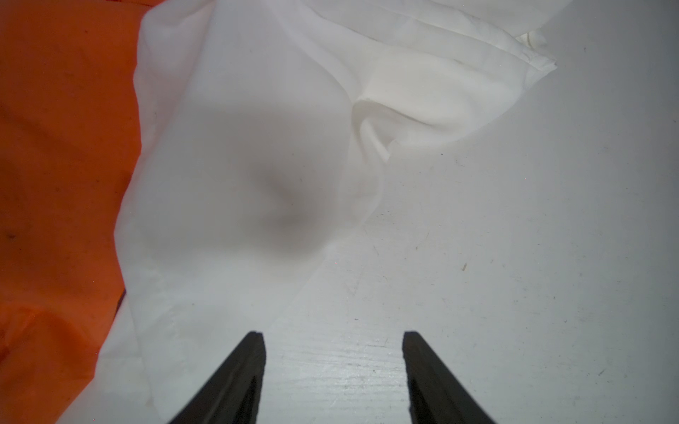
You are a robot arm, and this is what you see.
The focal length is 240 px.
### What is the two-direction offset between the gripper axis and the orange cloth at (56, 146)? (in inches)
It's 6.8 in to the left and 2.1 in up in the gripper's frame.

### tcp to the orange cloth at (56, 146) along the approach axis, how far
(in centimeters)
I'd say 8.5 cm.

